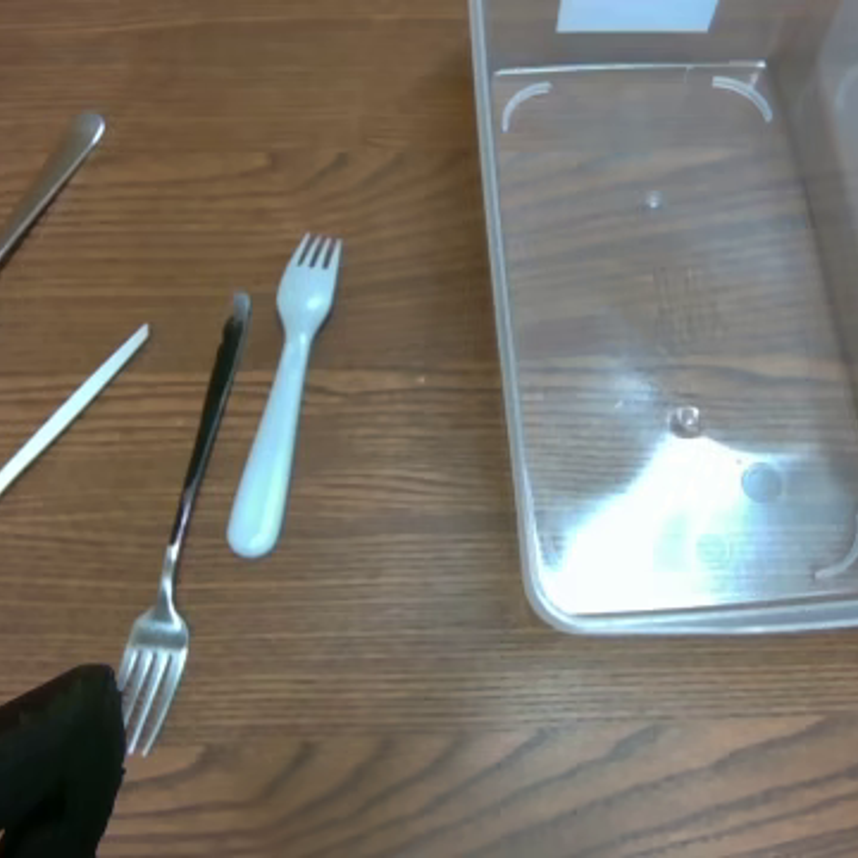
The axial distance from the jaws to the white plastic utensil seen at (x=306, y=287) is 28.4 centimetres.
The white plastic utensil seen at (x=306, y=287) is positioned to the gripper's left.
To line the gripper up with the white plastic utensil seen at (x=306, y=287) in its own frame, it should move 9.2 centimetres to the left and 2.7 centimetres down.
